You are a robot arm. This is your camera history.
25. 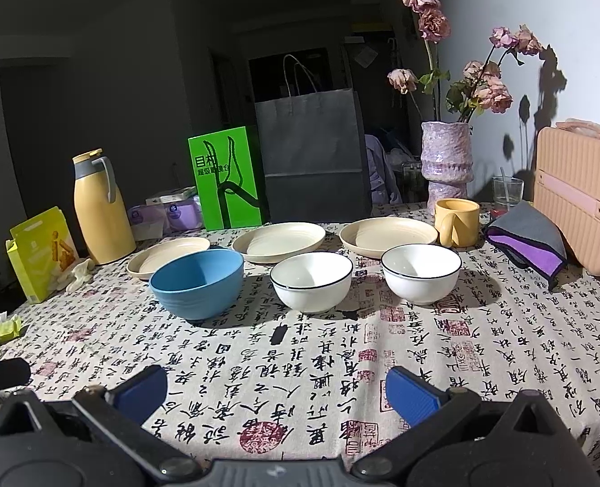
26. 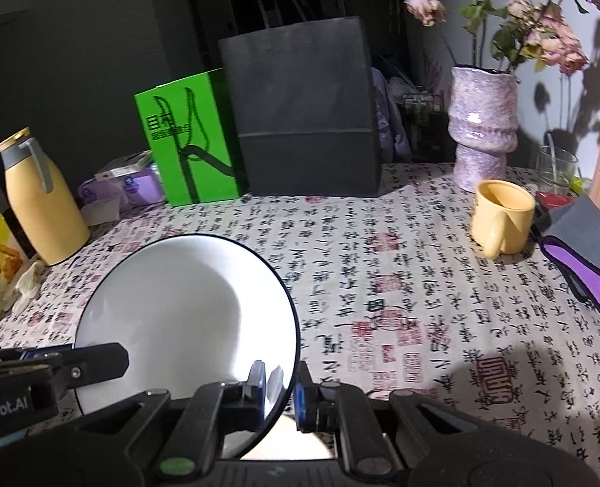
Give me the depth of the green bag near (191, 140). 64.6 centimeters
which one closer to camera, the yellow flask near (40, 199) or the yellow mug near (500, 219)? the yellow mug
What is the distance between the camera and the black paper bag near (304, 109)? 56.8 centimeters
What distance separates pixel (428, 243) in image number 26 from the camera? 48.6 centimeters
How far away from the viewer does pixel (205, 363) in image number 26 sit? 15.9 centimeters
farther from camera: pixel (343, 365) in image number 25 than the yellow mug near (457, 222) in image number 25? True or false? false
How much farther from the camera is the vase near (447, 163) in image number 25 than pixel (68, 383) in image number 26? 64.3 centimeters
